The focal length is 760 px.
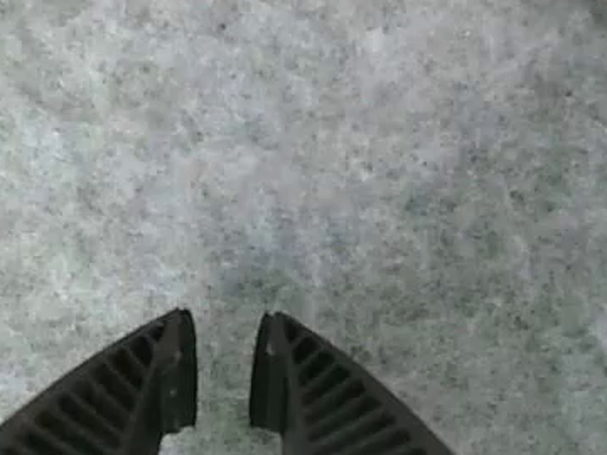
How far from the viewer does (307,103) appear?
13.9 centimetres

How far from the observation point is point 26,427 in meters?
0.096

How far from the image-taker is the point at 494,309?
0.455 feet

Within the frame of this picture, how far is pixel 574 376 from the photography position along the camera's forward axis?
0.454 ft

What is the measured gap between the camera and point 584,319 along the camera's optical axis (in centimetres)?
13.9

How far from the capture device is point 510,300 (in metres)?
0.139

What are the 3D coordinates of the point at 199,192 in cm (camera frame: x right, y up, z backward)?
(-1.9, 0.6, -13.8)

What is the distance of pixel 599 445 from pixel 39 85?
0.117 meters

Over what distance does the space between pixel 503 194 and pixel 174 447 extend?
74 mm

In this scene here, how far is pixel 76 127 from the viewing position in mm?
137

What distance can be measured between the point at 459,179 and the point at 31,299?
0.080 metres

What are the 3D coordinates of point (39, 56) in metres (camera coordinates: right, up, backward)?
(-0.049, 0.032, -0.137)

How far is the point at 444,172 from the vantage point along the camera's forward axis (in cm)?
14.0

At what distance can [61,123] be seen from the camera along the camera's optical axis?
5.39 inches

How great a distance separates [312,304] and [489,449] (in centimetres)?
3.9

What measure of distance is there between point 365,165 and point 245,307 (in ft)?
0.109

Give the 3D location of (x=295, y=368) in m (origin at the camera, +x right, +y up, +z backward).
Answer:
(-0.001, -0.021, -0.114)

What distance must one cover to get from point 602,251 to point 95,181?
0.298 feet
